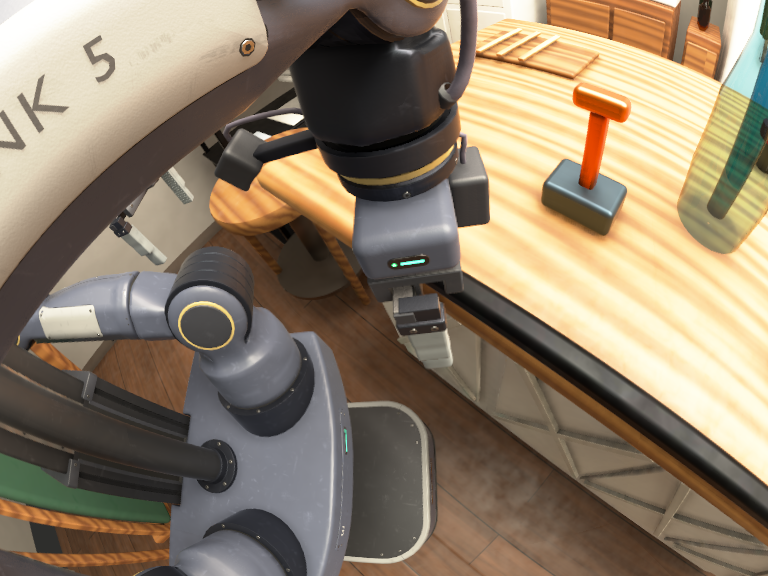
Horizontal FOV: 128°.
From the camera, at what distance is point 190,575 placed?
0.812 feet

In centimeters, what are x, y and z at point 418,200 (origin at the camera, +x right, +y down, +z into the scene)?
(1.6, -4.0, 15.3)

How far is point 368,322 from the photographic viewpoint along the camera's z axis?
1.41 meters

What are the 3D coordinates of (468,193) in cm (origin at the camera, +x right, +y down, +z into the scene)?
(4.4, -4.9, 17.0)

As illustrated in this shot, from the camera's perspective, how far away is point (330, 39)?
0.10 metres

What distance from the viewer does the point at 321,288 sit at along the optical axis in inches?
51.26

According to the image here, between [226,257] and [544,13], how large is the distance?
81.72 inches

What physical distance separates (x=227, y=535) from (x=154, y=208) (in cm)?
188.1

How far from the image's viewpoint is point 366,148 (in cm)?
13.5

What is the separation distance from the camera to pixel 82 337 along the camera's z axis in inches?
12.84

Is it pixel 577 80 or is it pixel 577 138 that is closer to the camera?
pixel 577 138

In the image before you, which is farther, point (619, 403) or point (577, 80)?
point (577, 80)

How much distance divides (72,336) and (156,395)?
1.49m

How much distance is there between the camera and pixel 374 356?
4.323 feet

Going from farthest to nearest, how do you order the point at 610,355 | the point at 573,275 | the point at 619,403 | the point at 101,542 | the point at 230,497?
the point at 101,542 > the point at 230,497 > the point at 573,275 > the point at 610,355 > the point at 619,403

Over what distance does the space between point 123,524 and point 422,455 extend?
0.89m

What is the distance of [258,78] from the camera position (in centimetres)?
7.0

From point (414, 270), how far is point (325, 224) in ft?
1.16

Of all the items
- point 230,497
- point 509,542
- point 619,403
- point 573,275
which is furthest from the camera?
point 509,542

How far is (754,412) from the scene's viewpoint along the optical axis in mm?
188

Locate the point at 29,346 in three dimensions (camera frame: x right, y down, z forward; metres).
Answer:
(-0.508, 0.084, 0.301)

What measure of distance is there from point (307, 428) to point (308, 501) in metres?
0.11
